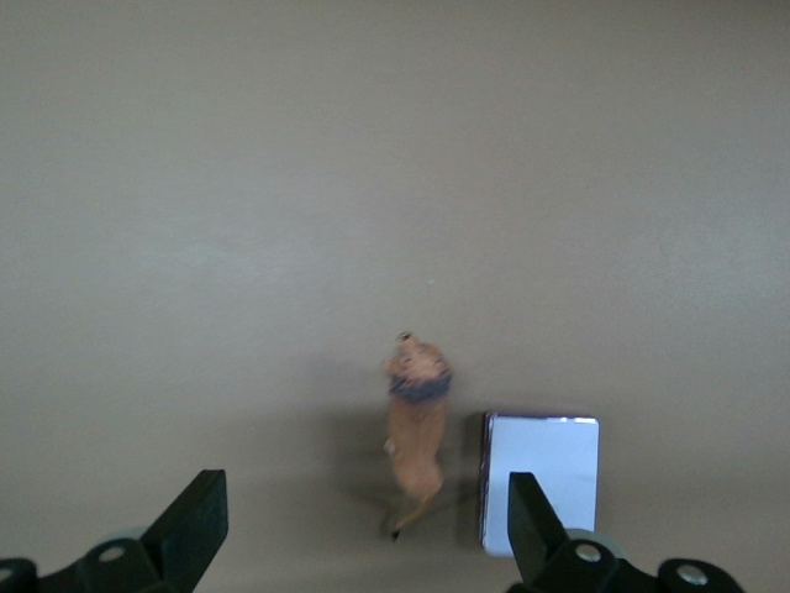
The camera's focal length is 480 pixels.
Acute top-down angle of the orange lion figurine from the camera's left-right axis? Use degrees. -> 89
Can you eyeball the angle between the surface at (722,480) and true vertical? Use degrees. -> 90
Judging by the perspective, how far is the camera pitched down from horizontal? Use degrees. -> 83
